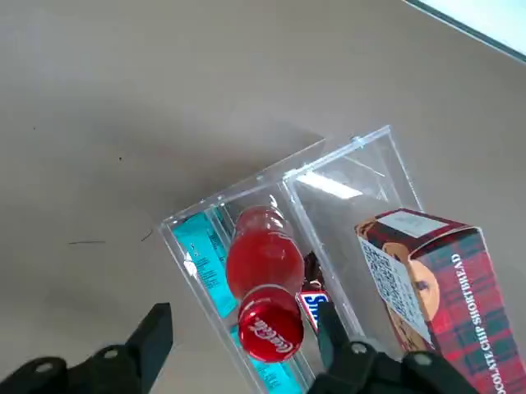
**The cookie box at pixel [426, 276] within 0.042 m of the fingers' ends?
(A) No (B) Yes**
A

